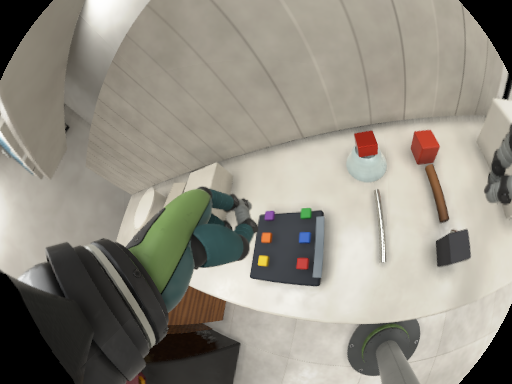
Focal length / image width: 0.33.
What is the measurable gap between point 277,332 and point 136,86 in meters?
1.697

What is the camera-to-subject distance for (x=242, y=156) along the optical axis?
0.682 metres

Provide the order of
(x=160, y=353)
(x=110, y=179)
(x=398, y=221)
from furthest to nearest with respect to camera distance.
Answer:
1. (x=110, y=179)
2. (x=160, y=353)
3. (x=398, y=221)

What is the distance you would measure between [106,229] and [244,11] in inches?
97.19

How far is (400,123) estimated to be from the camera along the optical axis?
0.361 metres

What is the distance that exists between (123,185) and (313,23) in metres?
1.784

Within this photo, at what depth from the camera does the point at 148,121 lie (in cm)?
54.1

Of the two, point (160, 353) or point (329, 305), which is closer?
point (329, 305)

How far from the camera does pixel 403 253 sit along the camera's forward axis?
0.246m

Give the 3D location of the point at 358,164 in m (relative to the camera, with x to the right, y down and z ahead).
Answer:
(0.252, -0.067, 0.357)

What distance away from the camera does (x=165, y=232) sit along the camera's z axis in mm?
78

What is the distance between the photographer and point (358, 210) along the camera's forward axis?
35.0 centimetres

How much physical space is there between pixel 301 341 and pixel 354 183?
1.251 m

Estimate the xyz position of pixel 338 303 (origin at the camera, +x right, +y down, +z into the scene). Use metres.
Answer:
(0.178, 0.241, 0.277)

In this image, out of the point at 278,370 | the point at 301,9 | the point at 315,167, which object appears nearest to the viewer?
the point at 301,9

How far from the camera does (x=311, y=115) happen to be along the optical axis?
0.448 metres

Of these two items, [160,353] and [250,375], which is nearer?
[160,353]

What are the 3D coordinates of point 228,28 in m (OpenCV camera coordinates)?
(-0.062, -0.367, 0.247)

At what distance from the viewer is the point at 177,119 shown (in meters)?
0.530

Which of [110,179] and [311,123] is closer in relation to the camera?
[311,123]

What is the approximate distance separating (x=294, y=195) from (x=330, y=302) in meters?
0.299

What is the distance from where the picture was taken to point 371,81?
0.293 metres

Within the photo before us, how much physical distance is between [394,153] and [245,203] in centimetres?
43.8
